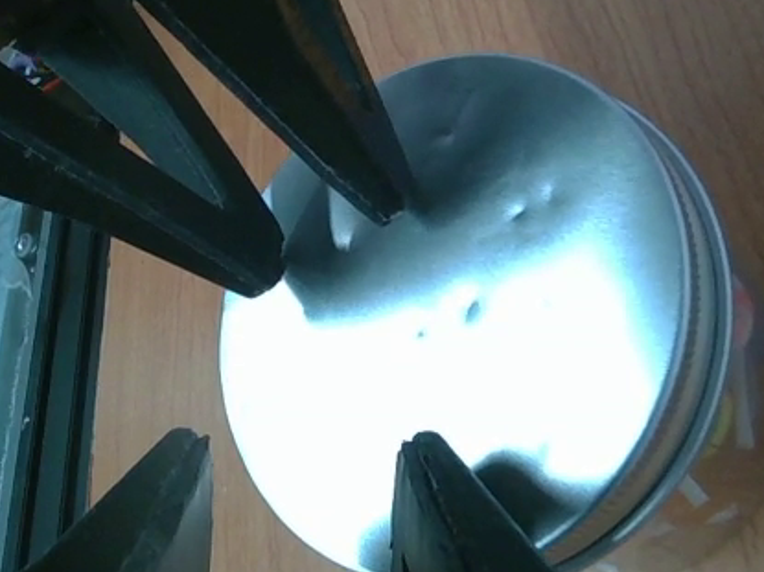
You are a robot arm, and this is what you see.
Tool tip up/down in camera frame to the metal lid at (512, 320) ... up
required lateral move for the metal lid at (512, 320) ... right
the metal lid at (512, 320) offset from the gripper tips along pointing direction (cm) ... 1.2
